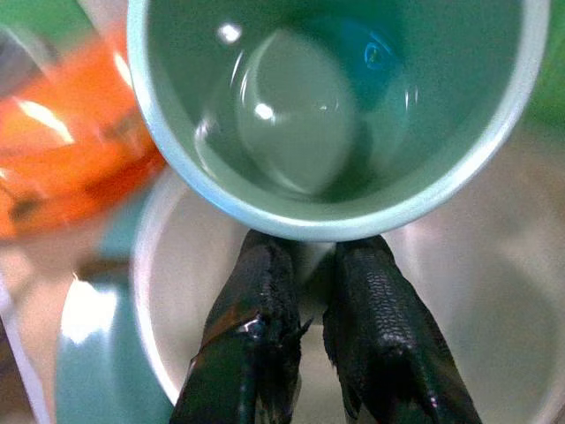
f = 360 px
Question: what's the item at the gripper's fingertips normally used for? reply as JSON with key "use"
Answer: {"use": "holding drinks"}

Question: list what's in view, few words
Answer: green cup, pale round container, shiny orange object, black gripper fingers

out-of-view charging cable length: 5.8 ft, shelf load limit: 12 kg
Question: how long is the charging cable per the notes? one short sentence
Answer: The charging cable is 5.8 ft long.

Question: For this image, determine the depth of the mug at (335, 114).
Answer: 116 millimeters

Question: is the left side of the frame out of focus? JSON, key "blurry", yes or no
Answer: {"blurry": "yes"}

